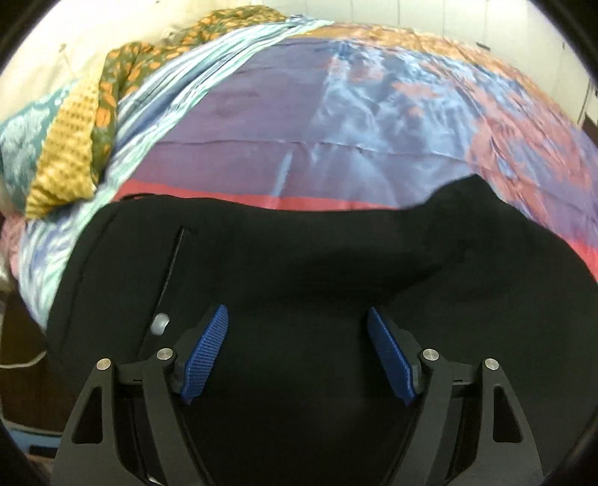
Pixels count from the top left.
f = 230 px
* **closer to camera (pixel x=133, y=221 vs pixel x=420, y=116):** Pixel x=133, y=221.
* **distance camera to pixel x=256, y=198:** 17.7 centimeters.
* **further back: pixel x=339, y=69 or pixel x=104, y=301:** Pixel x=339, y=69.
* **estimated depth of pixel x=474, y=247:** 10.6 centimeters.
* **real distance pixel x=420, y=116 to pixel x=133, y=221:** 30.7 centimeters.
* **pixel x=342, y=304 ↔ pixel x=339, y=69 distance:** 39.1 centimeters.
* **measured depth of pixel x=342, y=304:** 10.8 centimeters.
